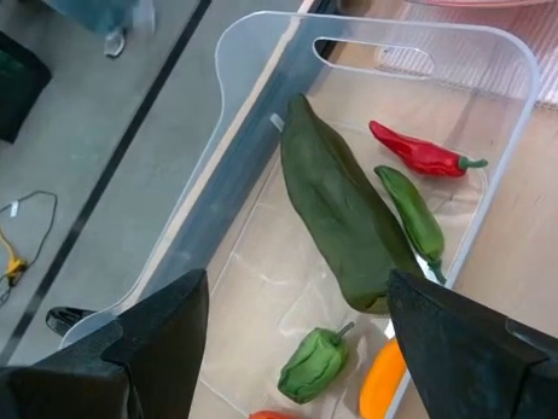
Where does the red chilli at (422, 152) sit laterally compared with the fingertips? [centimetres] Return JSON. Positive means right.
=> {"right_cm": 7.1}
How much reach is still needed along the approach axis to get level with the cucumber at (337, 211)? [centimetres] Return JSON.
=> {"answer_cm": 8.0}
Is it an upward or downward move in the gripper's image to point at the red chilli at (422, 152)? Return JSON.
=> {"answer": "up"}
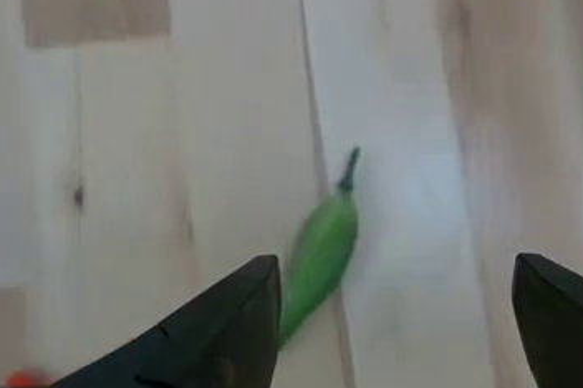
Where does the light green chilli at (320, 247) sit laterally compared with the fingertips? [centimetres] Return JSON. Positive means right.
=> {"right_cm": -1.8}
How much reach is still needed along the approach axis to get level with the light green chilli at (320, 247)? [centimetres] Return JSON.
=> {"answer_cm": 4.8}
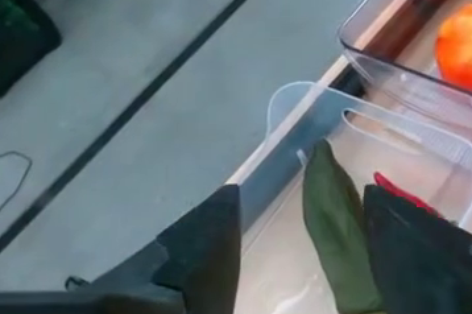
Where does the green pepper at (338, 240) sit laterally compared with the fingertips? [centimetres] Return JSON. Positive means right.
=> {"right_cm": 3.6}
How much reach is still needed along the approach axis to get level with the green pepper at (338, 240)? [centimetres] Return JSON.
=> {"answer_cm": 12.7}
